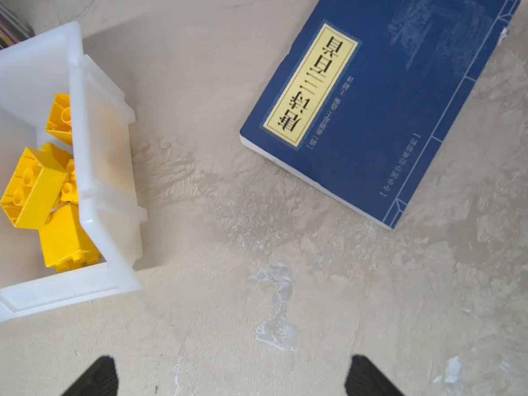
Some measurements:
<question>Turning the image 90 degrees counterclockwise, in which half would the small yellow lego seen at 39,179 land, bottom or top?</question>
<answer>bottom</answer>
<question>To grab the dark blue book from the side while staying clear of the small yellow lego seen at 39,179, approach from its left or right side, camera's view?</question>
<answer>right</answer>
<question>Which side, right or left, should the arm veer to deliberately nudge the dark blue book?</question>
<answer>right</answer>
